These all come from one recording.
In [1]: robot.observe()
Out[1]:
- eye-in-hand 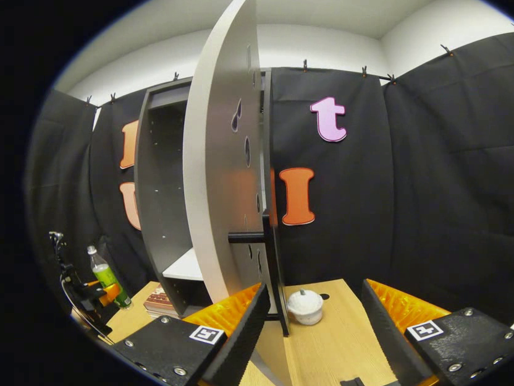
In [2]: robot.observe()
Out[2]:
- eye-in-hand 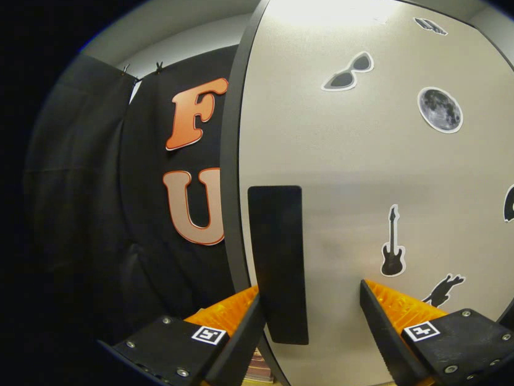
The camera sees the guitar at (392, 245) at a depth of 11 cm.
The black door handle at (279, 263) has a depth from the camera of 11 cm.
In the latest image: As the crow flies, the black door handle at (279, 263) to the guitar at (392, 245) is 8 cm.
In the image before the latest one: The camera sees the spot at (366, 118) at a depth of 67 cm.
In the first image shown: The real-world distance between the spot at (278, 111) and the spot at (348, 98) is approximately 31 cm.
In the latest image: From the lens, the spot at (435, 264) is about 10 cm away.
